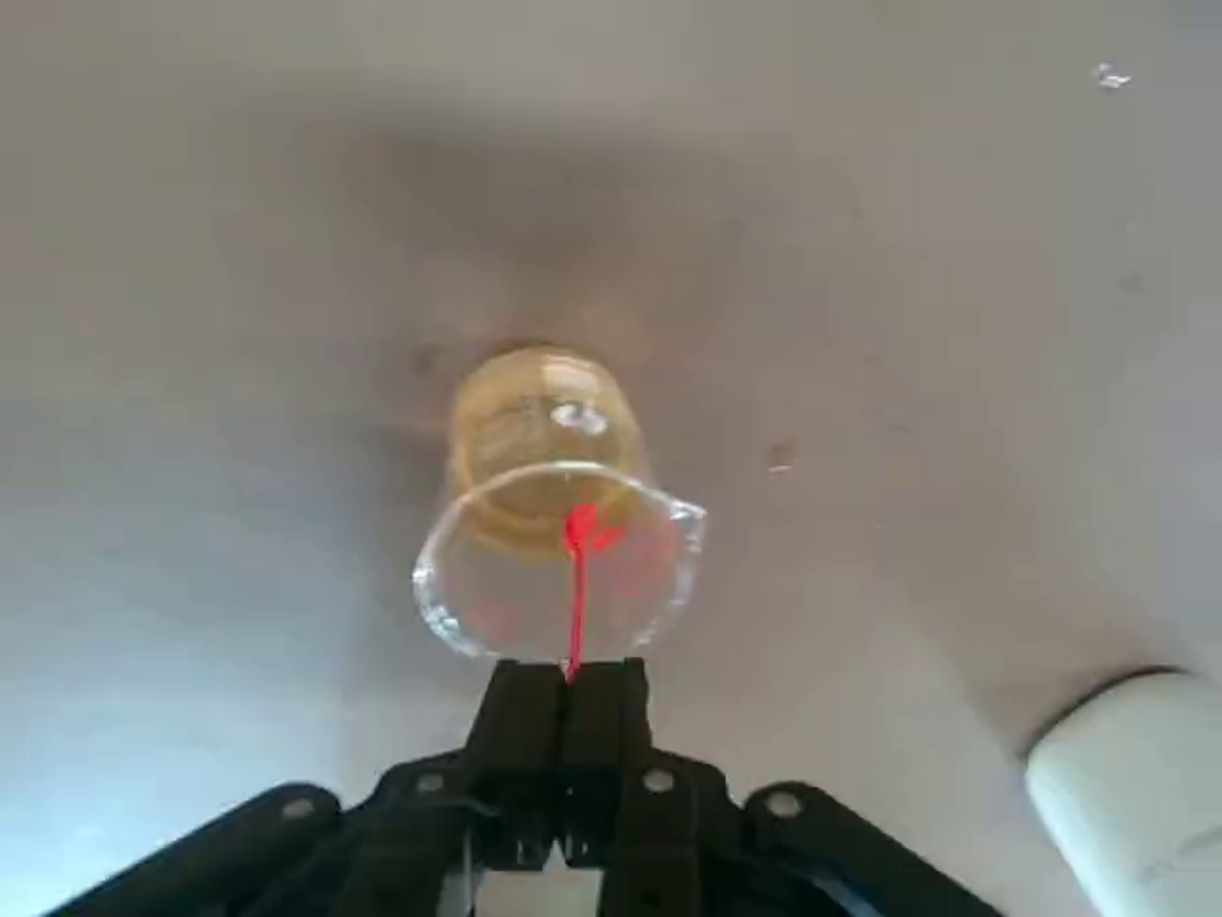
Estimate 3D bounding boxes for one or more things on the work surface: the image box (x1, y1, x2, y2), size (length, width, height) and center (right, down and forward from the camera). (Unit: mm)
- clear glass beaker: [412, 348, 706, 661]; [76, 73, 94]; [-19, 10, 250] mm

